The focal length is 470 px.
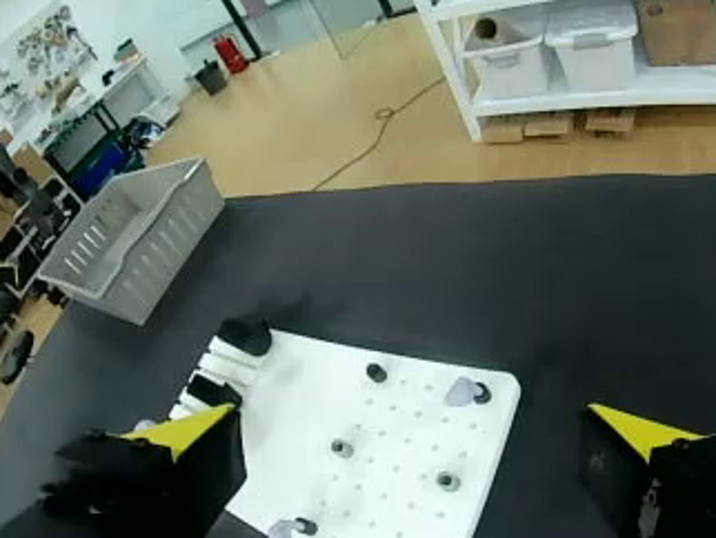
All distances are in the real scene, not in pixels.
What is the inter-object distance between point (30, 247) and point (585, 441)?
2523 mm

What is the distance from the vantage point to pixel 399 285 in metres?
0.39

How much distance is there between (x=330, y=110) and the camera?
261.2cm

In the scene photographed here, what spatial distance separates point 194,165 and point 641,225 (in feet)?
1.77

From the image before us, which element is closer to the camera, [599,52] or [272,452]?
[272,452]

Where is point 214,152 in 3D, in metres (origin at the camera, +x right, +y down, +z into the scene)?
(-0.990, -0.774, 3.031)

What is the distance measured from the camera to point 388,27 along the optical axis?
317.6 cm

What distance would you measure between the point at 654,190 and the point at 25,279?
8.705 ft

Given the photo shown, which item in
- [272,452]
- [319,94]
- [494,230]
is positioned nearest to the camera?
[272,452]

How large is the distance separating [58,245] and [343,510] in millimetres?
709

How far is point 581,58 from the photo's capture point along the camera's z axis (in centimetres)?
128.9

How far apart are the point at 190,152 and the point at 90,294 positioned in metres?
3.05

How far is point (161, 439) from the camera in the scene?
0.283 ft

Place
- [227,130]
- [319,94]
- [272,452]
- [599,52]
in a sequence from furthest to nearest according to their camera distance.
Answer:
[227,130]
[319,94]
[599,52]
[272,452]

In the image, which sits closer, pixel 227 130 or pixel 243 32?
pixel 227 130

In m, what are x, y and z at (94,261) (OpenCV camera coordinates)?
(-0.486, -0.009, 0.766)

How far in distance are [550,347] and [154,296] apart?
479 millimetres

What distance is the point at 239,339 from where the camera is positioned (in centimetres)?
40.3

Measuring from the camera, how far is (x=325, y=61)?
3.23 m

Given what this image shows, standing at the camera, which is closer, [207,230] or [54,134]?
[207,230]

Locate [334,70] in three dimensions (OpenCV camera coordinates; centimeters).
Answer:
(-19.1, -135.9, 303.6)

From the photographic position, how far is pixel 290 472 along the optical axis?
315 mm

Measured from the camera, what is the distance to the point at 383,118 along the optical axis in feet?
7.35
